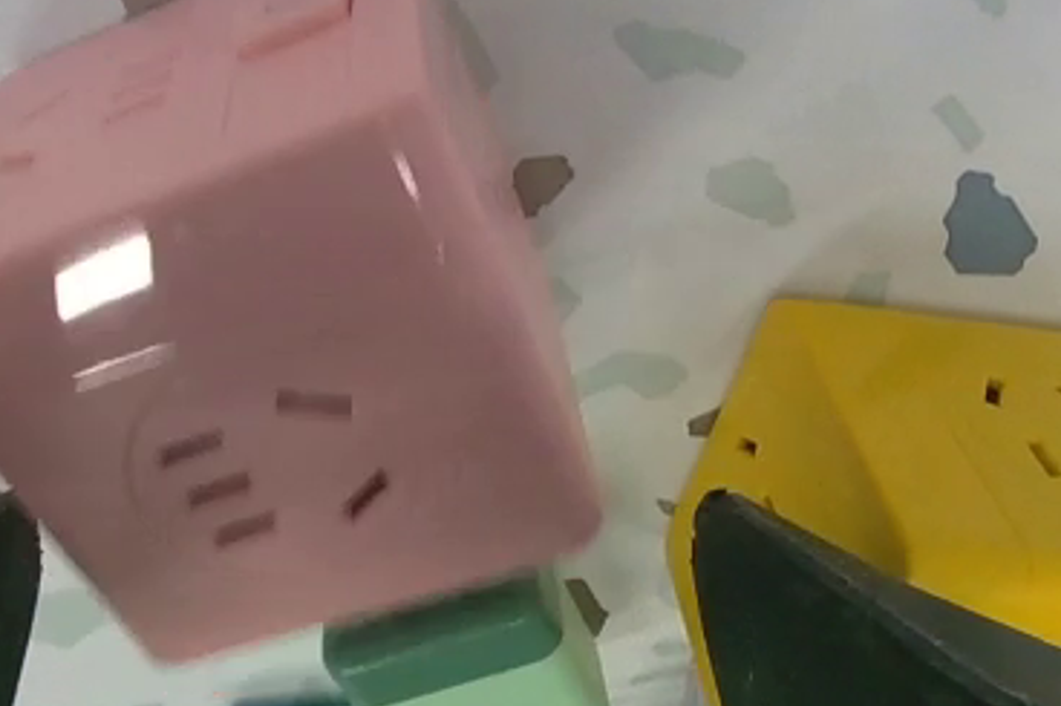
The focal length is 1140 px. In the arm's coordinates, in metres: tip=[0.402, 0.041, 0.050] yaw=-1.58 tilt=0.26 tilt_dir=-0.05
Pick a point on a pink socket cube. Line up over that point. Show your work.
Pink socket cube: pixel (214, 280)
Spot straight below the gripper: (363, 345)
Gap right in the image ≈ -0.013 m
Gap up in the image ≈ 0.049 m
Image right, in the arm's axes = (cos(yaw), sin(yaw)) = (cos(-1.58), sin(-1.58)) = (-0.009, -1.000)
Image up, in the arm's axes = (-sin(yaw), cos(yaw)) = (1.000, -0.009)
Move = gap right * image right + gap up * image up = -0.013 * (-0.009, -1.000) + 0.049 * (1.000, -0.009) = (0.049, 0.013) m
New position = tip + move = (0.402, 0.041) + (0.049, 0.013) = (0.451, 0.054) m
Distance to move = sqrt(0.049^2 + 0.013^2) = 0.051 m
Lined up to begin with (within 0.02 m)? 0.051 >= 0.02, so no
